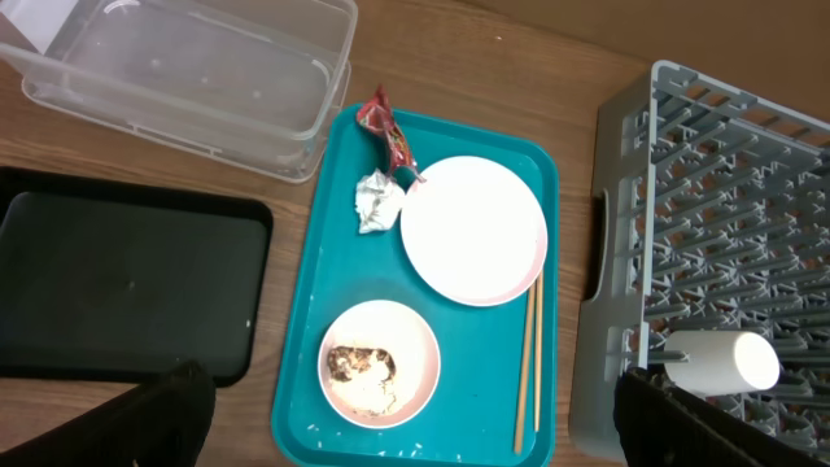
Swinging the camera to the left, is the black tray at (134, 258) lost from view earlier or later than the middle of the current shot?
Answer:
later
Which side of the black tray at (134, 258) do I nudge, right or left, so it ends up farther from the middle of the image?
Answer:
right
